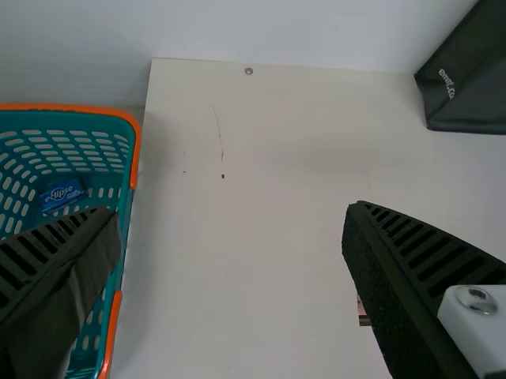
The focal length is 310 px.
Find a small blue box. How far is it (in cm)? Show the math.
Pixel: (62, 193)
Endpoints: (39, 204), (82, 185)
Size in the image = √((82 - 39)² + (204 - 185)²) = 47 px
True size ≈ 8.0 cm
Distance from the camera = focal length × true size / size in the image = 310 × 8.0 / 47 = 52.8 cm
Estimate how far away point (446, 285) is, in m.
0.073
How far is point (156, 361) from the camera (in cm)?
36.8
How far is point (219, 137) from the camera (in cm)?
49.7
